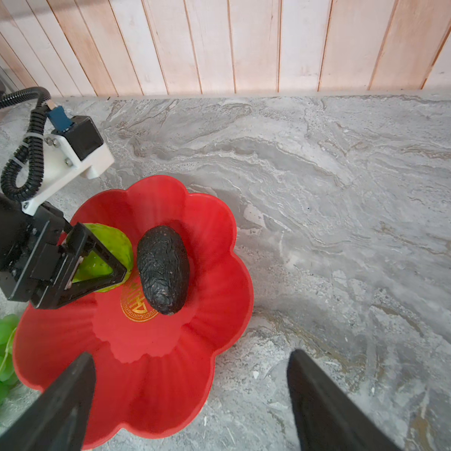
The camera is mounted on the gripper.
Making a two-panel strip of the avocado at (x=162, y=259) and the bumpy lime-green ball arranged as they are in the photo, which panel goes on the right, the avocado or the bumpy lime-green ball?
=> the avocado
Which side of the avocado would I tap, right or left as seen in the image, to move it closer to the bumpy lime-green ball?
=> right
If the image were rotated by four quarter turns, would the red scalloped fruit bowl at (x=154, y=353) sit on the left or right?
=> left
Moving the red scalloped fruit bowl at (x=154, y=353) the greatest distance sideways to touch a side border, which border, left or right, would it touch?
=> right
